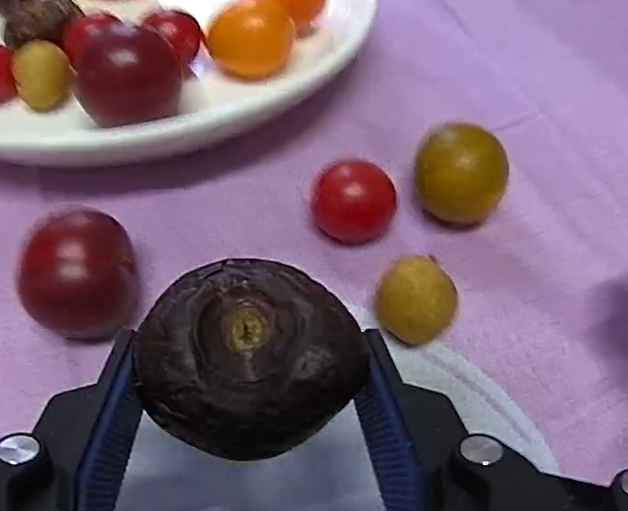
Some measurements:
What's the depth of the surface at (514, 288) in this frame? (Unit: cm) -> about 20.2 cm
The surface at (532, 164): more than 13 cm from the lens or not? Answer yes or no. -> yes
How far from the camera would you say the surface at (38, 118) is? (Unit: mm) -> about 209 mm
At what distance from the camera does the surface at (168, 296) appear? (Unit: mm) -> about 113 mm
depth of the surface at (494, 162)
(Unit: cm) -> about 19.5 cm
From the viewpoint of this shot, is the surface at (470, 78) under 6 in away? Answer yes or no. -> no
